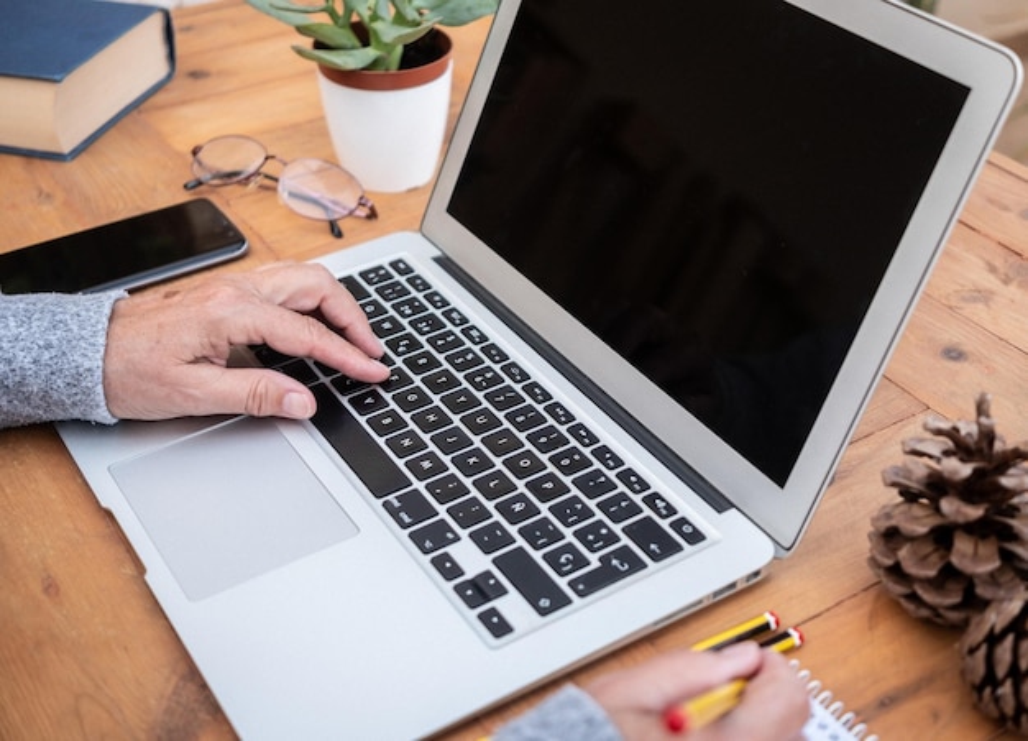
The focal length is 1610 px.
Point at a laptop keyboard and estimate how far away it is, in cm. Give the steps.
Location: (485, 464)
Edges: (340, 280), (616, 582)
Size in the image = sqrt((616 - 340)**2 + (582 - 280)**2) = 409 px
Physical size ~ 21.0 cm
Depth = focal length * physical size / size in the image = 1610 * 21.0 / 409 = 82.7 cm
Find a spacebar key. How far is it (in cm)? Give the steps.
Location: (355, 444)
Edges: (311, 388), (394, 490)
Size in the image = sqrt((394 - 311)**2 + (490 - 388)**2) = 132 px
Physical size ~ 6.9 cm
Depth = focal length * physical size / size in the image = 1610 * 6.9 / 132 = 84.2 cm
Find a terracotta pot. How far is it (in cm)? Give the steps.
Location: (390, 119)
Edges: (353, 174), (444, 33)
Size in the image = sqrt((444 - 353)**2 + (174 - 33)**2) = 168 px
Physical size ~ 10.9 cm
Depth = focal length * physical size / size in the image = 1610 * 10.9 / 168 = 104.5 cm
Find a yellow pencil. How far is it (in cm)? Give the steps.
Location: (739, 631)
Edges: (693, 649), (777, 618)
Size in the image = sqrt((777 - 693)**2 + (649 - 618)**2) = 90 px
Physical size ~ 4.3 cm
Depth = focal length * physical size / size in the image = 1610 * 4.3 / 90 = 76.9 cm
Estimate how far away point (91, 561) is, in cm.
80.3
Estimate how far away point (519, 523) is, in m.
0.792
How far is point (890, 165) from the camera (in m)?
0.753
